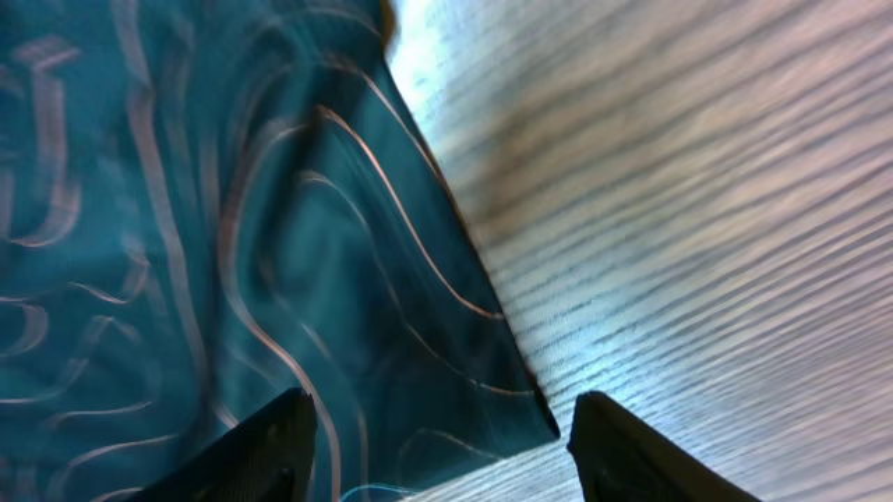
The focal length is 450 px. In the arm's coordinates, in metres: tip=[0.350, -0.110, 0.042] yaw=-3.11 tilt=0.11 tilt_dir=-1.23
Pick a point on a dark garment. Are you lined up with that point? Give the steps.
Dark garment: at (240, 262)
Where the gripper would land: (448, 307)
Error right in the picture ≈ -0.066 m
Error up in the picture ≈ 0.013 m
Picture right, in the arm's axes = (cos(yaw), sin(yaw)) = (cos(-3.11), sin(-3.11)) = (-1.000, -0.032)
Picture up, in the arm's axes = (-sin(yaw), cos(yaw)) = (0.032, -1.000)
Move = error right * picture right + error up * picture up = -0.066 * (-1.000, -0.032) + 0.013 * (0.032, -1.000) = (0.066, -0.011) m
Target = tip + move = (0.350, -0.110) + (0.066, -0.011) = (0.416, -0.121) m
Length of the move = sqrt(0.066^2 + (-0.011)^2) = 0.067 m
Lined up (within 0.02 m)? 0.067 >= 0.02, so no
